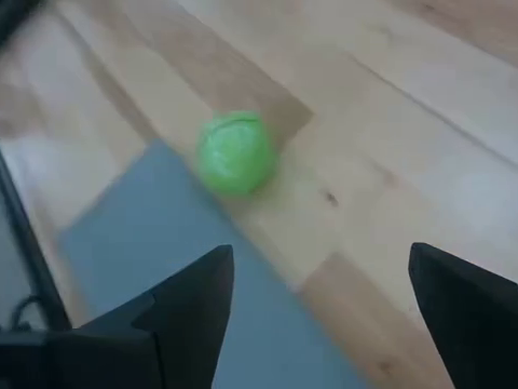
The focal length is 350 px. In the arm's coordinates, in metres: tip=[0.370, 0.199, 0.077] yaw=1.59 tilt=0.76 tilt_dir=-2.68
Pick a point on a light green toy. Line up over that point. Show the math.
Light green toy: at (236, 151)
Going straight down, the gripper lands at: (373, 278)
Offset right in the image ≈ -0.067 m
Offset up in the image ≈ 0.071 m
Image right, in the arm's axes = (cos(yaw), sin(yaw)) = (cos(1.59), sin(1.59)) = (-0.019, 1.000)
Image up, in the arm's axes = (-sin(yaw), cos(yaw)) = (-1.000, -0.019)
Move = offset right × image right + offset up × image up = -0.067 × (-0.019, 1.000) + 0.071 × (-1.000, -0.019) = (-0.070, -0.068) m
Goal = tip + move = (0.370, 0.199) + (-0.070, -0.068) = (0.300, 0.131) m
Distance to move = √((-0.070)² + (-0.068)²) = 0.098 m
Lined up before the move (within 0.02 m)? 0.098 ≥ 0.02, so no
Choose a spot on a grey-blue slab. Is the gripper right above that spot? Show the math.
Grey-blue slab: at (157, 222)
Going straight down, the gripper lands at: (373, 278)
Offset right in the image ≈ -0.142 m
Offset up in the image ≈ 0.042 m
Image right, in the arm's axes = (cos(yaw), sin(yaw)) = (cos(1.59), sin(1.59)) = (-0.019, 1.000)
Image up, in the arm's axes = (-sin(yaw), cos(yaw)) = (-1.000, -0.019)
Move = offset right × image right + offset up × image up = -0.142 × (-0.019, 1.000) + 0.042 × (-1.000, -0.019) = (-0.039, -0.143) m
Goal = tip + move = (0.370, 0.199) + (-0.039, -0.143) = (0.331, 0.056) m
Distance to move = √((-0.039)² + (-0.143)²) = 0.148 m
Lined up (within 0.02 m)? 0.148 ≥ 0.02, so no
